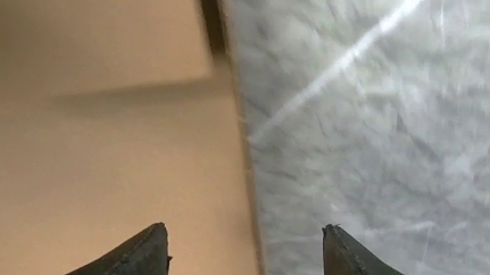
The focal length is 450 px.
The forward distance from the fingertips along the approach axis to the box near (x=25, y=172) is 5 cm.
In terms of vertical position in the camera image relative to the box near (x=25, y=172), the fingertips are further down.
